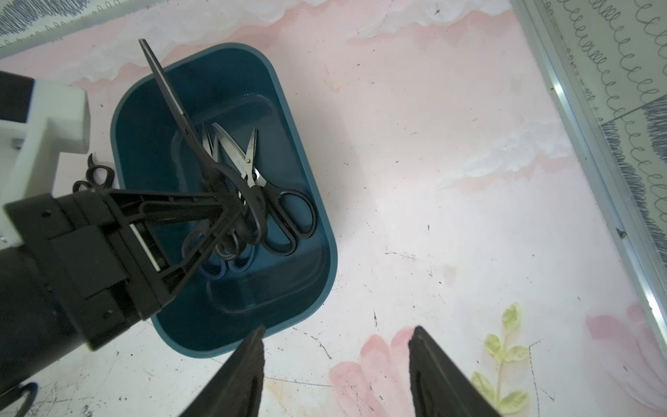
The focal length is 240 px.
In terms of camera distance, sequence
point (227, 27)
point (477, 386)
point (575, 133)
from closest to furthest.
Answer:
point (477, 386) < point (575, 133) < point (227, 27)

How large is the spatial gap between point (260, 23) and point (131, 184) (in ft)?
0.752

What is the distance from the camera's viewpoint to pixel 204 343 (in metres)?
0.205

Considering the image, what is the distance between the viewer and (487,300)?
242 mm

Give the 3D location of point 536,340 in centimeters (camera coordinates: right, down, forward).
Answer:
(19.6, 11.8, 23.5)

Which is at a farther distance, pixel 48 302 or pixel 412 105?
pixel 412 105

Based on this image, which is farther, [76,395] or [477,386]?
[76,395]

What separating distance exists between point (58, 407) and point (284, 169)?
0.344 m

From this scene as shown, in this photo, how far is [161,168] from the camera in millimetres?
264

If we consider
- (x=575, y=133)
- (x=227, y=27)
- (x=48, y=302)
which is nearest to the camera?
(x=48, y=302)

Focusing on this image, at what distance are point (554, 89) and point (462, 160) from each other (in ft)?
0.412

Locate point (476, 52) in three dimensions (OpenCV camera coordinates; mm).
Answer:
(162, -165, 271)

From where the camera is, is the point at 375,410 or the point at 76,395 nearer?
the point at 375,410

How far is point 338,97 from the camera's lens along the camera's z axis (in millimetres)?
279

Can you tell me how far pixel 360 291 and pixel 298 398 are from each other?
0.117m

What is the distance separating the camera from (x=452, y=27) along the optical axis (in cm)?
27.7

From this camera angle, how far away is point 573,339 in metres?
0.232

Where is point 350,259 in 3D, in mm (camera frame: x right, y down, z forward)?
(18, 50, 258)

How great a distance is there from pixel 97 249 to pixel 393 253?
225 mm

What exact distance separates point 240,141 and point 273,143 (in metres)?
0.041

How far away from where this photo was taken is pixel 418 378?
0.087 meters

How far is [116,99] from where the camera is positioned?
0.304 metres

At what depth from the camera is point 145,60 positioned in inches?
12.05
